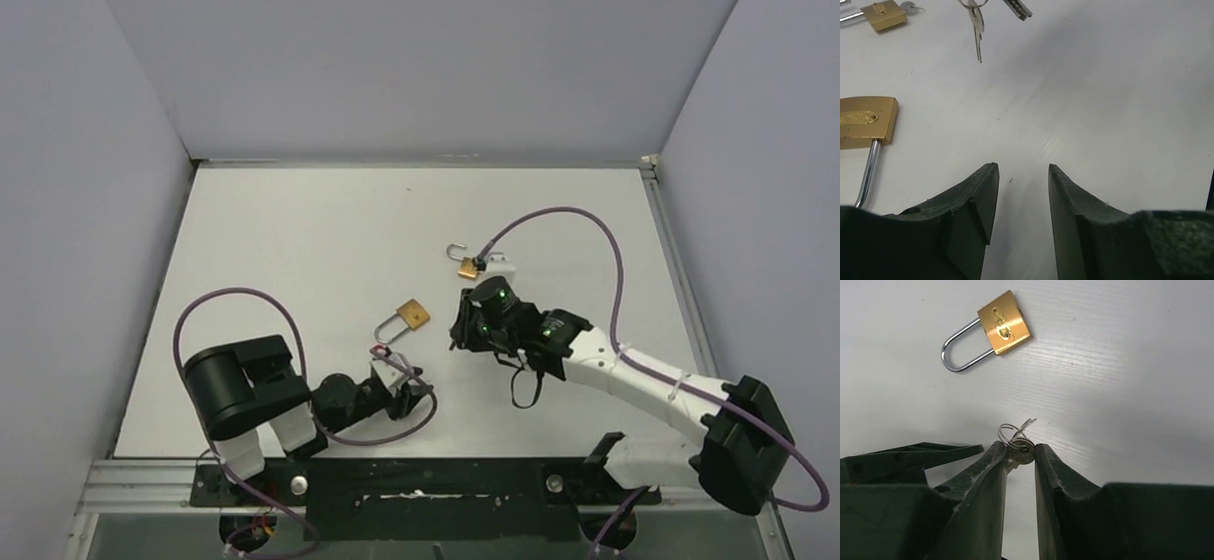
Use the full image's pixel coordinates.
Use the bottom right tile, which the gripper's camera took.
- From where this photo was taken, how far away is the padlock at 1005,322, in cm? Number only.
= 24.8
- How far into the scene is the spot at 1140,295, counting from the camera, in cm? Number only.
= 21.9
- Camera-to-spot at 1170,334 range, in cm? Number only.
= 21.4
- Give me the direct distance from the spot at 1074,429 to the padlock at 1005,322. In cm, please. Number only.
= 13.9
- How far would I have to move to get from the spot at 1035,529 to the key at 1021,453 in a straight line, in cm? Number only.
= 17.8
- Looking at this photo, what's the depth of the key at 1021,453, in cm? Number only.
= 14.4
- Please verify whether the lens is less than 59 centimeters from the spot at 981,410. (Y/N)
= Y.
